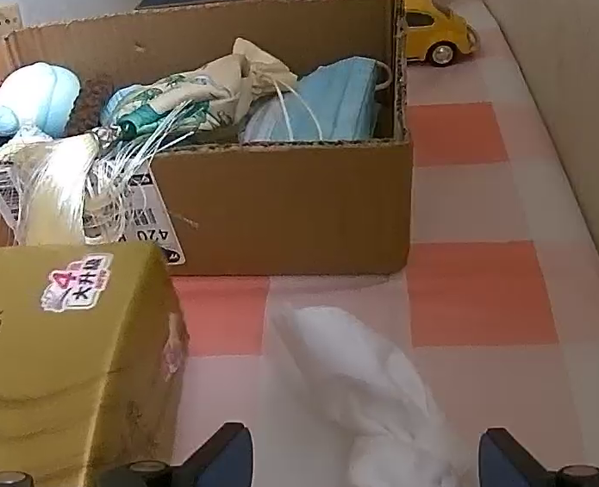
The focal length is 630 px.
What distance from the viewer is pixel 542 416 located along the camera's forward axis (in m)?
0.20

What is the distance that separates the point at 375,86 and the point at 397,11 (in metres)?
0.04

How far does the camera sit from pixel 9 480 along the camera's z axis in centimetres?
8.5

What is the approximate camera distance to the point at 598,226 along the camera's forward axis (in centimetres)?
25.9

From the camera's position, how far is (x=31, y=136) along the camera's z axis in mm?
298

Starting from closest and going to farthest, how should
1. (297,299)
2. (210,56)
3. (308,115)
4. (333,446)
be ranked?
(333,446) < (297,299) < (308,115) < (210,56)

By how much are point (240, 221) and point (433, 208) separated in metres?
0.09

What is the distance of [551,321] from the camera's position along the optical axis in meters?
0.23

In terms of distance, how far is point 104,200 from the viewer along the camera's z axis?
22.2 centimetres

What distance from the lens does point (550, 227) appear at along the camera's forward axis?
0.27 m

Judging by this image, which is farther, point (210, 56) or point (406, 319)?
point (210, 56)

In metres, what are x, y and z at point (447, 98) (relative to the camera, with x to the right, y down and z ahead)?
(0.084, -0.084, 0.357)

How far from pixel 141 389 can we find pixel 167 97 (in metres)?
0.11

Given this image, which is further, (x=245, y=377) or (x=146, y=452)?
(x=245, y=377)

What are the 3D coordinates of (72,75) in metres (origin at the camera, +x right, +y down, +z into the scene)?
(-0.127, -0.094, 0.335)

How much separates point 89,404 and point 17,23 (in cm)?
137.8

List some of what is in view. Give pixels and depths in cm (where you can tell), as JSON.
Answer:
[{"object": "gold tissue pack", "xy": [20, 383], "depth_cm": 16.1}, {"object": "knotted white cloth", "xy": [395, 460]}]

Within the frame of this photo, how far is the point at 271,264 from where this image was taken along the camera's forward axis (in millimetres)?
255
